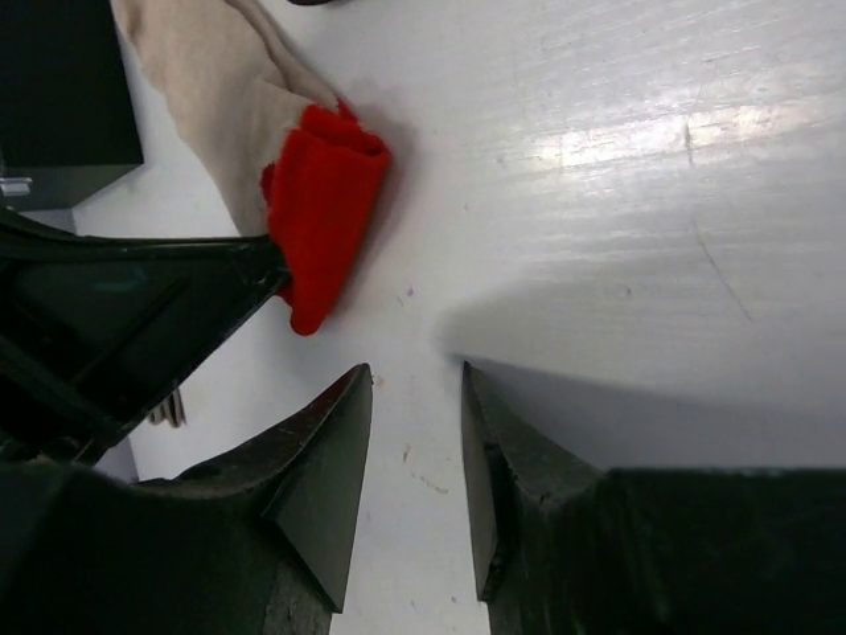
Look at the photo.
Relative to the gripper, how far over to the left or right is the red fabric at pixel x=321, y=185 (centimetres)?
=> left: 2.8 cm
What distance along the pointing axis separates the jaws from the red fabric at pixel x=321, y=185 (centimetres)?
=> approx. 4.4 cm
